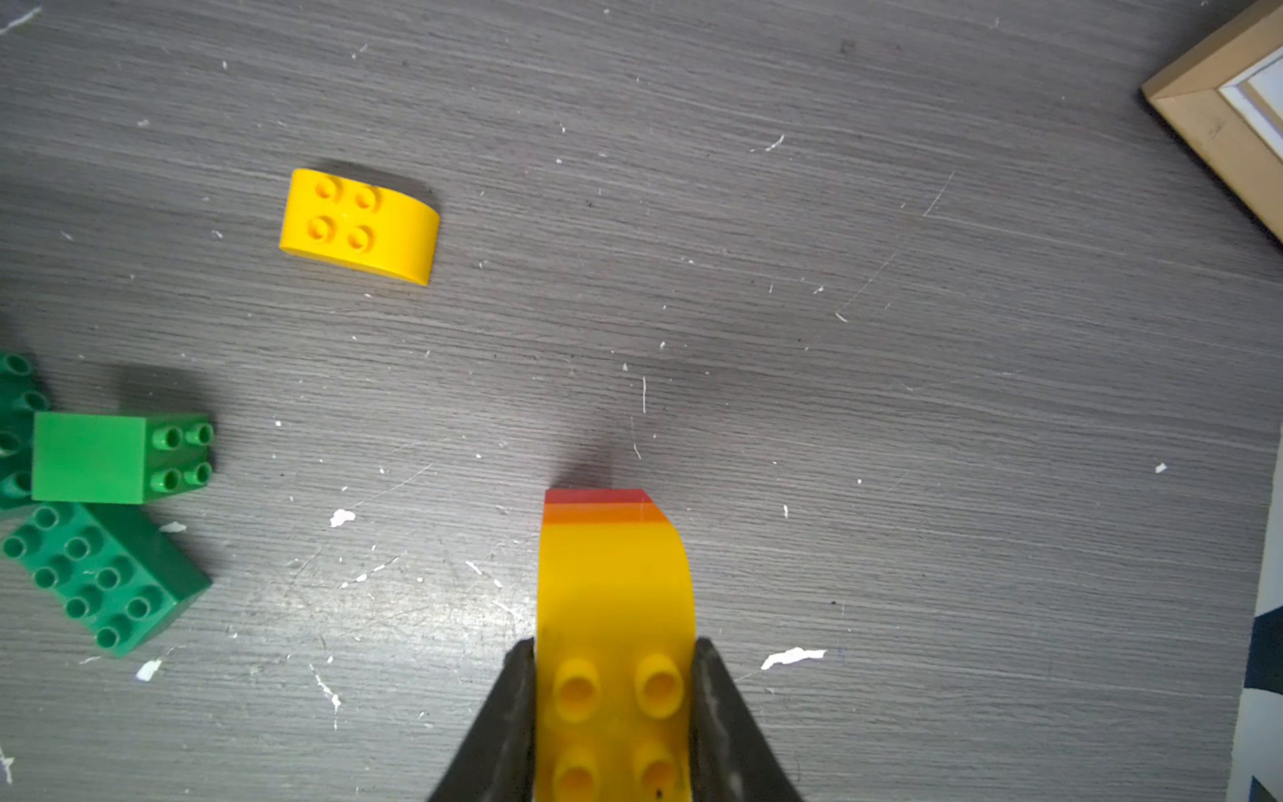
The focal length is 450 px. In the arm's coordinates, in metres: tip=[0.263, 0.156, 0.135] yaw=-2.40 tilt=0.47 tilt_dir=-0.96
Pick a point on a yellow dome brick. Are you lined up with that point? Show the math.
Yellow dome brick: at (615, 576)
Where the gripper would land: (623, 660)
Error right in the picture: about -0.001 m
Error up in the picture: about 0.016 m
Picture right, in the arm's axes = (cos(yaw), sin(yaw)) = (cos(-2.40), sin(-2.40)) = (-0.737, -0.675)
Picture up, in the arm's axes = (-sin(yaw), cos(yaw)) = (0.675, -0.737)
Move = error right * picture right + error up * picture up = -0.001 * (-0.737, -0.675) + 0.016 * (0.675, -0.737) = (0.012, -0.011) m
Target = tip + move = (0.263, 0.156) + (0.012, -0.011) = (0.275, 0.145) m
Length of the move = sqrt(0.012^2 + (-0.011)^2) = 0.016 m
Lined up (within 0.02 m)? 0.016 < 0.02, so yes
